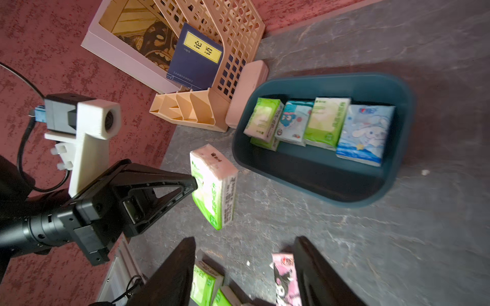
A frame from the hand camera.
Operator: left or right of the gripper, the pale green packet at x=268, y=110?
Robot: Right
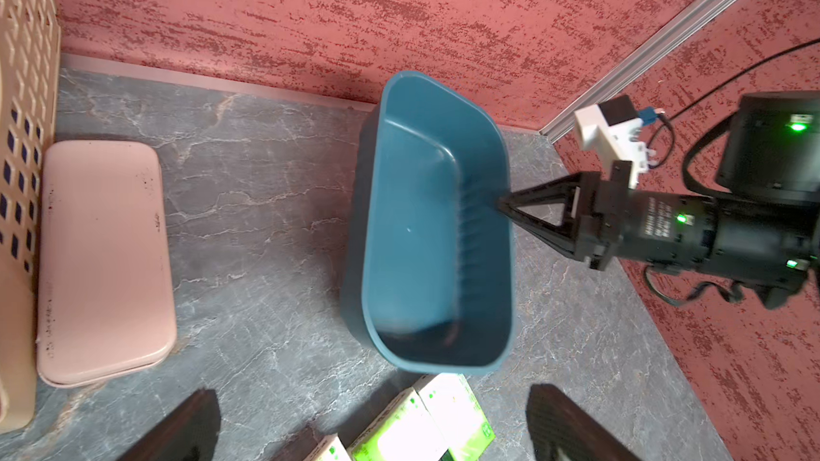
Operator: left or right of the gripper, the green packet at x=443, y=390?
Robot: Right
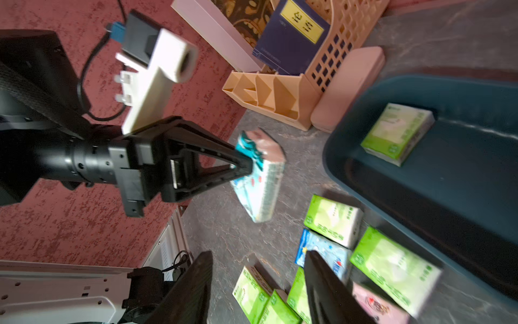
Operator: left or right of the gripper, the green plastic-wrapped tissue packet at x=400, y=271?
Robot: Right
